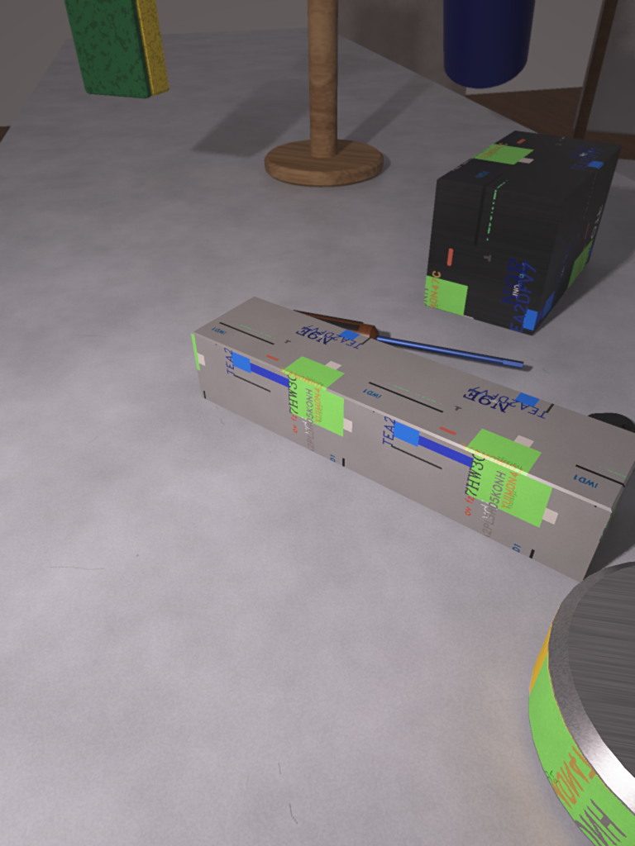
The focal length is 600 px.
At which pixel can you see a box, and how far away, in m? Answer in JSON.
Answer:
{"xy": [423, 430], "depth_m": 0.226}

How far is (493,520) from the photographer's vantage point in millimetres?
227

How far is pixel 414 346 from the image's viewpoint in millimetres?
328

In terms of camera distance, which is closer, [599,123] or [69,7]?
[69,7]

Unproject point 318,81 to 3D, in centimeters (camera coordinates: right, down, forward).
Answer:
(0.1, -30.6, 54.1)

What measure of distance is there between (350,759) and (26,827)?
89 mm

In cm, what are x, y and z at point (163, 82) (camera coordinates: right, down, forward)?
(-11.0, -24.3, 43.1)

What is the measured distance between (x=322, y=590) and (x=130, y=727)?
75 millimetres

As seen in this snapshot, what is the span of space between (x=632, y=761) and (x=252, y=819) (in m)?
0.097

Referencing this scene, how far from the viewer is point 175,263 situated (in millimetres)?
433

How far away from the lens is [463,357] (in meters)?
0.321

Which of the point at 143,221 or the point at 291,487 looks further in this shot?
the point at 143,221

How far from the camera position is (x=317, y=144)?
1.886 feet

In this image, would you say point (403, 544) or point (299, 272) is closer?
point (403, 544)

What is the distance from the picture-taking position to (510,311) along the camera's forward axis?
348mm

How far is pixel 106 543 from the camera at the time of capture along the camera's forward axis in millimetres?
235

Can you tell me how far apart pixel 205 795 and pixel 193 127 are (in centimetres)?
74.2

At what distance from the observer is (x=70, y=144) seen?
68.4cm
